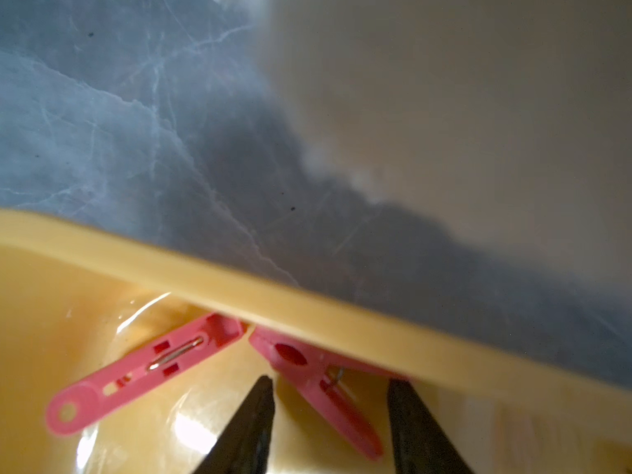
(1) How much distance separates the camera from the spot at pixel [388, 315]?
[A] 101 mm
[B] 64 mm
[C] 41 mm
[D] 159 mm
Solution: A
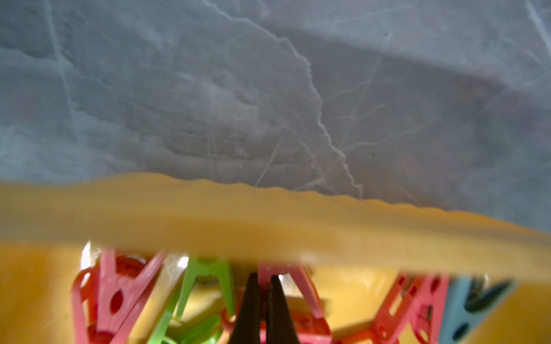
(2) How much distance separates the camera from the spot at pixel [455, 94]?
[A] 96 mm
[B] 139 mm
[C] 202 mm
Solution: A
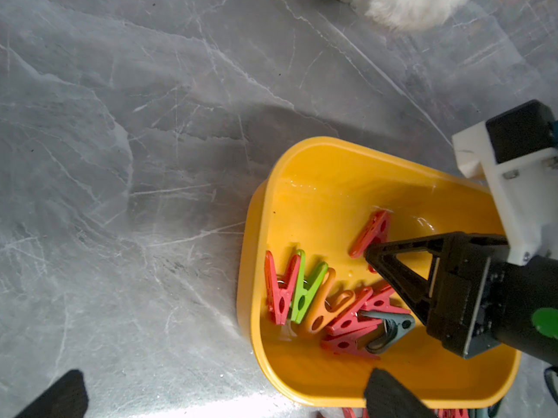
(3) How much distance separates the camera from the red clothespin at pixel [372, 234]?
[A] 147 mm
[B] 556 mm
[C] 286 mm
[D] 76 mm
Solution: C
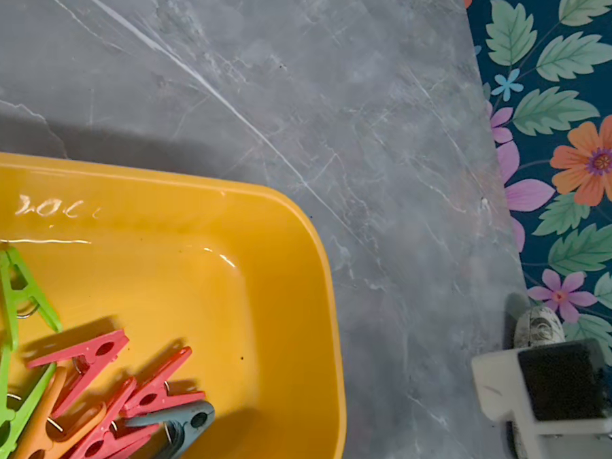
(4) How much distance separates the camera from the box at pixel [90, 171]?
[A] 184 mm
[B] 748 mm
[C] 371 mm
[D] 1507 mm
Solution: A
